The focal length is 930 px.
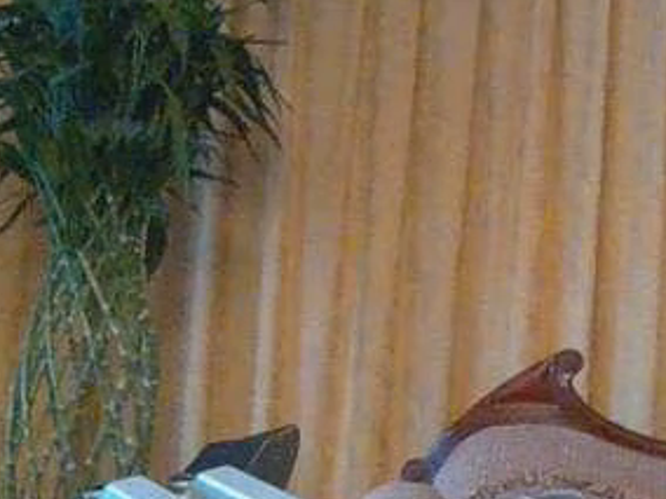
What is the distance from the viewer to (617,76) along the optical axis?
7.894 ft

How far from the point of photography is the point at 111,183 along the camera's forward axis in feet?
6.54

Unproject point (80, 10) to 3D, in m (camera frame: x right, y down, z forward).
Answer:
(-0.492, -0.476, 1.908)

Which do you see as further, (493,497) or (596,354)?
(596,354)

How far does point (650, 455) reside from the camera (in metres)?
1.83

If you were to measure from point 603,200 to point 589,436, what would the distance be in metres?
0.77

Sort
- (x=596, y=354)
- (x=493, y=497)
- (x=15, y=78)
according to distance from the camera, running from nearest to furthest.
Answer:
(x=493, y=497)
(x=15, y=78)
(x=596, y=354)

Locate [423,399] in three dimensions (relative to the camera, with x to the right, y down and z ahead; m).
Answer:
(0.249, 0.407, 2.505)

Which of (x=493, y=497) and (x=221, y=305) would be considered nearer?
(x=493, y=497)

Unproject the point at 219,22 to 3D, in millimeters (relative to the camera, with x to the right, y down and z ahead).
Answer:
(-243, -500, 2070)

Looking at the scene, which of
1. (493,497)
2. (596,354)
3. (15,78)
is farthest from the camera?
(596,354)

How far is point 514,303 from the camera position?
243.6 cm

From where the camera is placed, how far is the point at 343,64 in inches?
102.10

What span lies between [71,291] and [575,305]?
1248 mm

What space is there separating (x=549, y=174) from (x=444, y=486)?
94.8cm

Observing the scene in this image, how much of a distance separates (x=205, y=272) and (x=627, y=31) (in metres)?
1.34

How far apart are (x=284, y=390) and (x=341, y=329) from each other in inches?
8.90

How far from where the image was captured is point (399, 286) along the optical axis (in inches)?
99.88

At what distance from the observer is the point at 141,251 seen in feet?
7.03

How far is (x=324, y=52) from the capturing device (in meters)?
2.61

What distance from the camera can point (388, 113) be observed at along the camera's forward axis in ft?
8.39

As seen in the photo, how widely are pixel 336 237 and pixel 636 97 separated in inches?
35.72

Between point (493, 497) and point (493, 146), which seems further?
point (493, 146)
